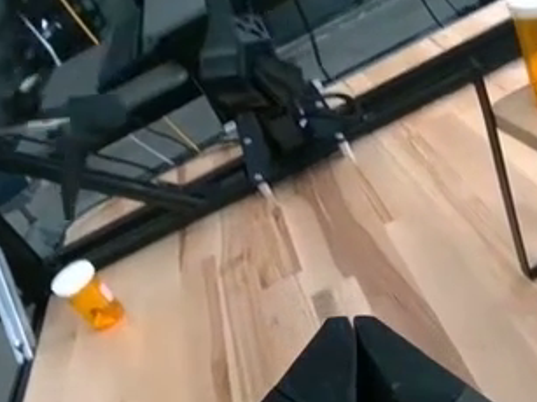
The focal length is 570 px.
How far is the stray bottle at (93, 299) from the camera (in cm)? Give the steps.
Real size ≈ 7.7 cm
Edge pixels: (62, 269), (116, 322)
Apparent size = √((116 − 62)² + (322 − 269)²) = 76 px
Depth = focal length × real size ÷ apparent size = 570 × 7.7 ÷ 76 = 57.8 cm
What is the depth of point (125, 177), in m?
0.66
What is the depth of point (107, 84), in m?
1.04
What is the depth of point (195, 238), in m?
0.66
